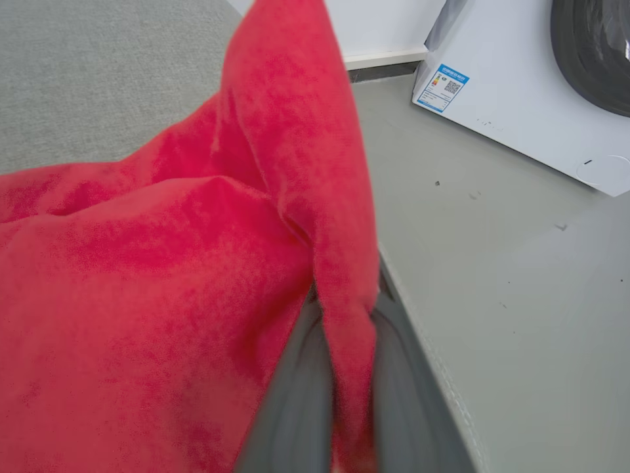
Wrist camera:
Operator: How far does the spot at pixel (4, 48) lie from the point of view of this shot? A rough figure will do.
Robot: 20 centimetres
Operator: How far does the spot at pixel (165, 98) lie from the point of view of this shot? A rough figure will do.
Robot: 21 centimetres
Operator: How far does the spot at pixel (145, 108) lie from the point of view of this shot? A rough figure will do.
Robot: 20 centimetres
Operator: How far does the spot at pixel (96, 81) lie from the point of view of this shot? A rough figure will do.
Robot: 20 centimetres
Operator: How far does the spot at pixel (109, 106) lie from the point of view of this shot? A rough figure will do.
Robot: 20 centimetres
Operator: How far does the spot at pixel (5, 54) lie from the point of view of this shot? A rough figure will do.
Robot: 20 centimetres
